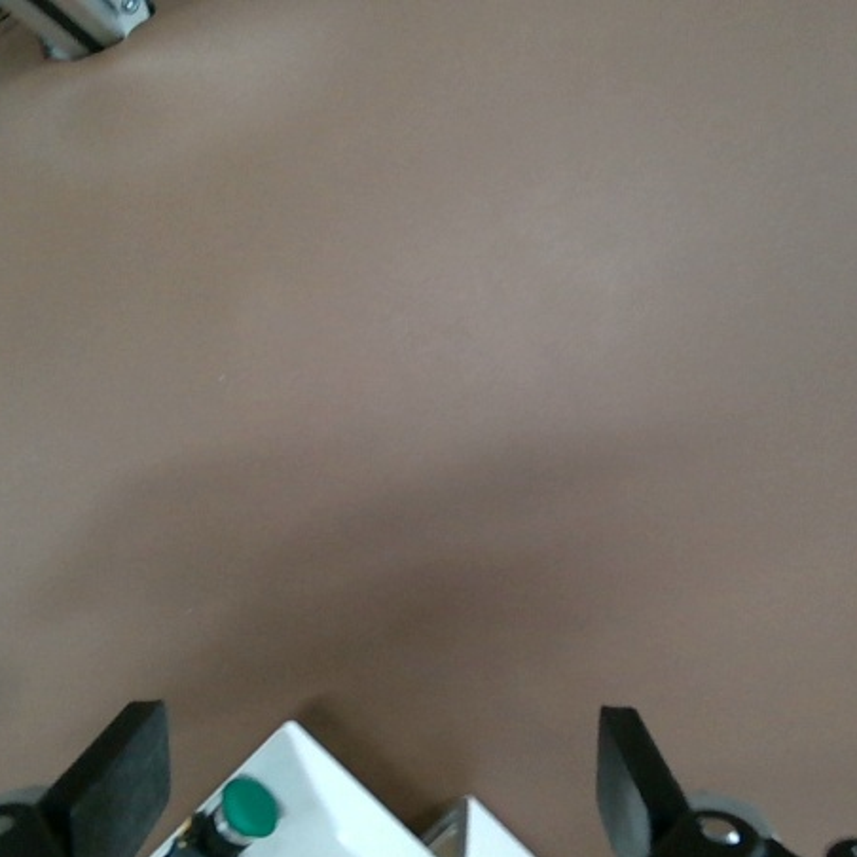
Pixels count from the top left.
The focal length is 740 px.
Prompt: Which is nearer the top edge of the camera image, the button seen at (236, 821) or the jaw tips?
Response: the jaw tips

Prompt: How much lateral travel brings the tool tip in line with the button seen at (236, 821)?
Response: 10.2 centimetres left

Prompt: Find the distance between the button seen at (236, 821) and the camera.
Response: 41.3 centimetres

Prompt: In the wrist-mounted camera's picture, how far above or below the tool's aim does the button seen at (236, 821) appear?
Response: 17.5 centimetres down

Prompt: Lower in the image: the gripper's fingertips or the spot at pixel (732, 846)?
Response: the spot at pixel (732, 846)

